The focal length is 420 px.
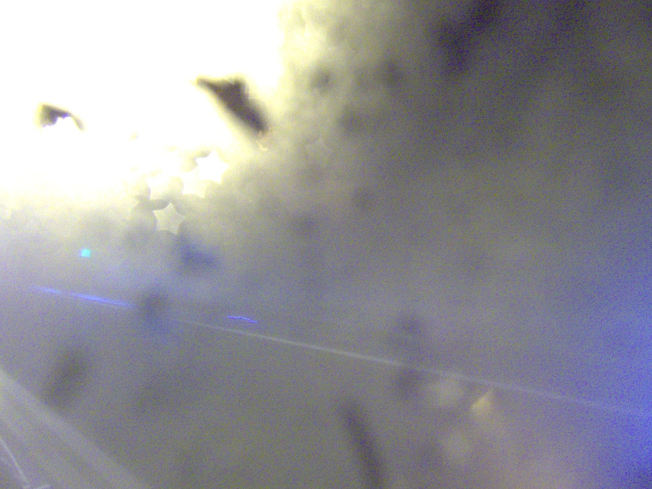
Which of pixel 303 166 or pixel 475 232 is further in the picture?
pixel 303 166

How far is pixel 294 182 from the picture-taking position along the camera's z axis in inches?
360

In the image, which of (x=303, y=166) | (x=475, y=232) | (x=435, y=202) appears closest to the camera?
(x=475, y=232)

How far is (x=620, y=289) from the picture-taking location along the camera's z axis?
510cm

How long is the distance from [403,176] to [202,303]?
21.5ft

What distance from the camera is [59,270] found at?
20.1m

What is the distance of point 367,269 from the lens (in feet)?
25.6

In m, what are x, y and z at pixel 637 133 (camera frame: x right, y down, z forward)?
(3.82, -1.33, 5.00)

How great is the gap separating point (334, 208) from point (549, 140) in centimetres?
409

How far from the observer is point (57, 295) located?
14.9 m

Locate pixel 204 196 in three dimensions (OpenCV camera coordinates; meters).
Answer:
(-3.32, -1.27, 11.55)

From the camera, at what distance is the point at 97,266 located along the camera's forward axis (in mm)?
17196

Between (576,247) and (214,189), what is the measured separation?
28.6ft

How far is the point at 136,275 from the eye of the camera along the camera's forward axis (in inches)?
569

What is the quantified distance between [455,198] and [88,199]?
627 inches

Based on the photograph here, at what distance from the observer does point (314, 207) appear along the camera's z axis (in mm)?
8734

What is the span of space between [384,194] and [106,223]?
42.5ft

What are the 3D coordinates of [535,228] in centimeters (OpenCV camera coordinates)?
(296, -22, 580)

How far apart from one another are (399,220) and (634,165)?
3.44 meters

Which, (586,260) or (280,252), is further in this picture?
(280,252)

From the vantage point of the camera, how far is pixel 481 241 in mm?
6389

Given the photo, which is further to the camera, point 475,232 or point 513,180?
point 475,232

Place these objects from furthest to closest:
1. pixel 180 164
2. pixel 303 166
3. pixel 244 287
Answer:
pixel 180 164 > pixel 244 287 > pixel 303 166
